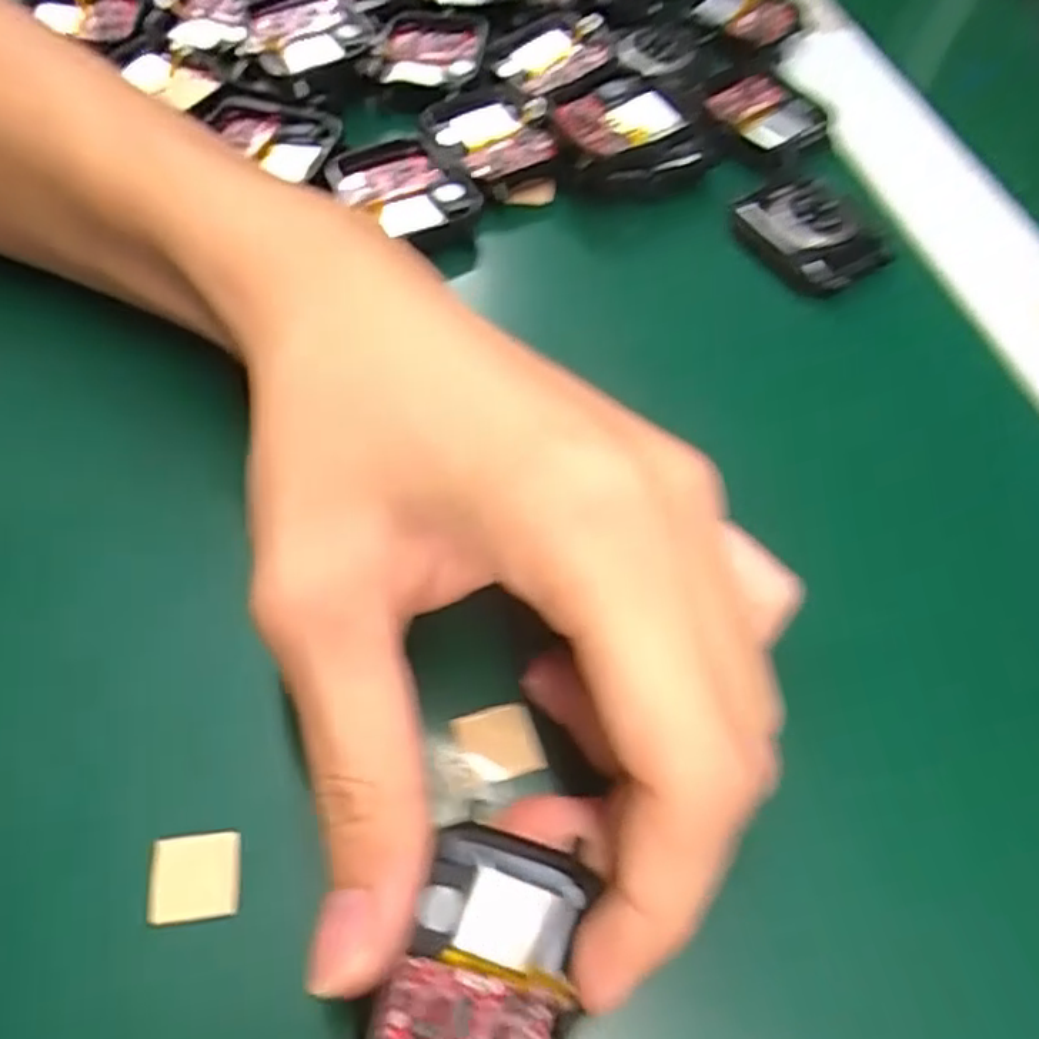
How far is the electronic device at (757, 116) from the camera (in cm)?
30.0
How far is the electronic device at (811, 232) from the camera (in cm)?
26.8
